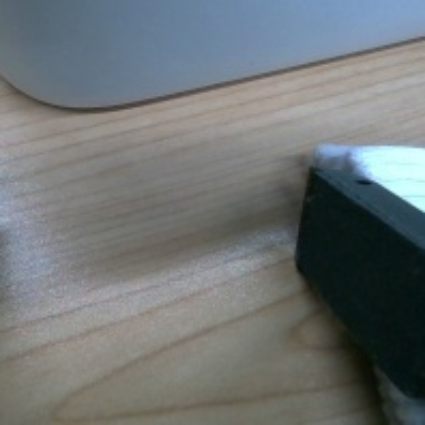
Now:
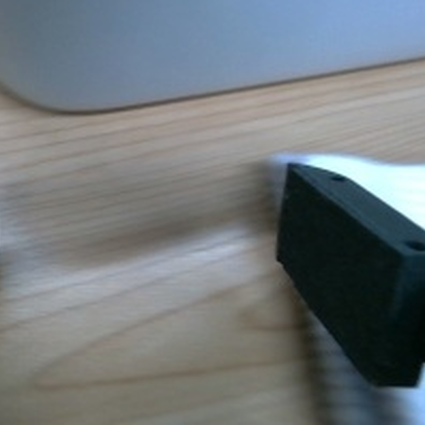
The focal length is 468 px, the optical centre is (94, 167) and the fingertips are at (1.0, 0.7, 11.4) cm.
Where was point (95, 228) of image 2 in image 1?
[116, 239]
